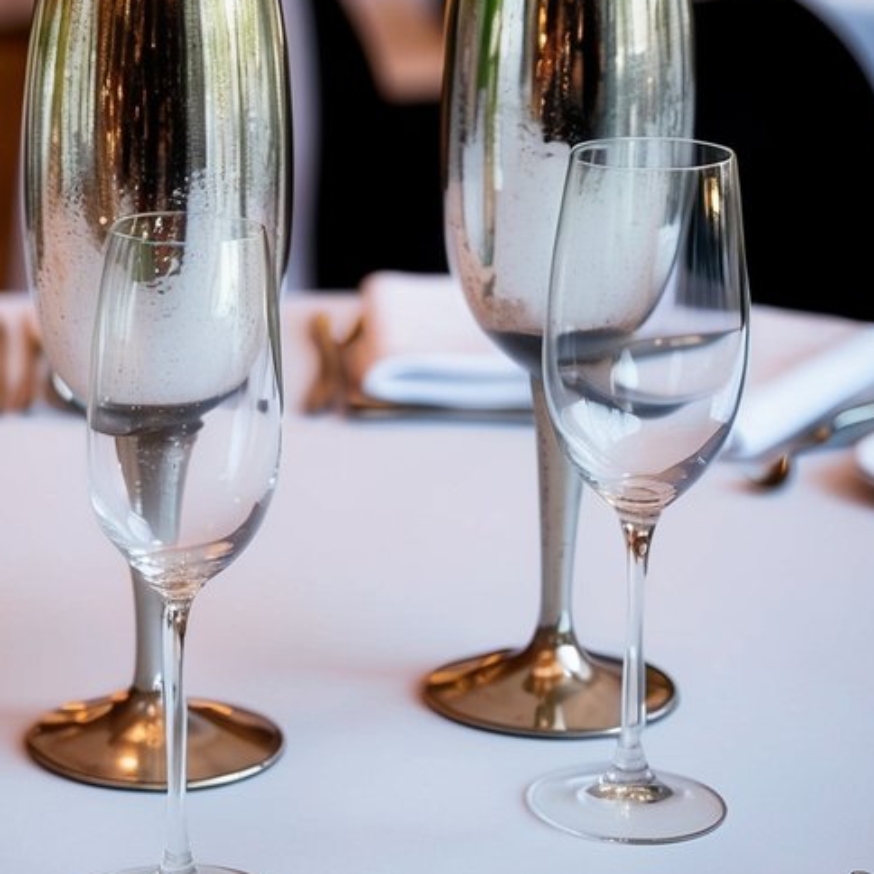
Q1. Estimate the distance between the camera and the white napkin at (x=436, y=349).
A) 2.46 metres
B) 3.91 metres
C) 1.55 metres
A1. C

Q2. Estimate the distance between the camera and the spot at pixel (x=649, y=221).
A) 1.19 metres
B) 0.26 metres
C) 0.43 metres
D) 0.71 metres
A2. A

Q3. Estimate the distance between the camera and the spot at pixel (x=213, y=371).
A) 1.11 metres
B) 0.59 metres
C) 3.91 metres
D) 2.08 metres
A3. A

Q4. Estimate the distance between the camera and the wine glass at (x=185, y=508).
A) 0.70 metres
B) 1.10 metres
A4. B

Q5. Estimate the distance between the camera and the spot at pixel (x=546, y=660).
A) 2.27 metres
B) 1.28 metres
A5. B

Q6. Estimate the distance between the camera and the spot at pixel (x=251, y=710).
A) 2.70 metres
B) 3.96 metres
C) 1.84 metres
D) 1.26 metres
A6. D

Q7. Judging from the image, how far is the wine glass at (x=185, y=508) from the white napkin at (x=436, y=349)?
A) 0.47 metres
B) 0.10 metres
C) 0.21 metres
D) 0.04 metres
A7. A

